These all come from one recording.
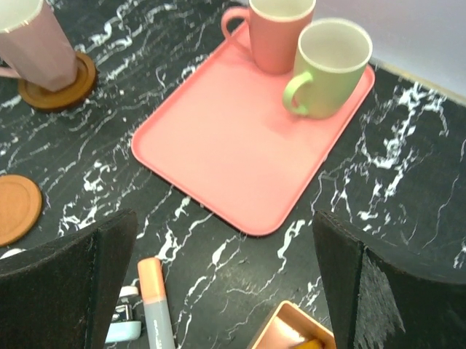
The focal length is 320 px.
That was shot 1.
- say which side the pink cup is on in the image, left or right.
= left
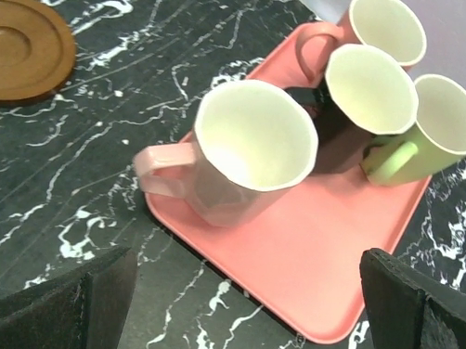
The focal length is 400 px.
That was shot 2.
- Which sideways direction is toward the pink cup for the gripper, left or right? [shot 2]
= right
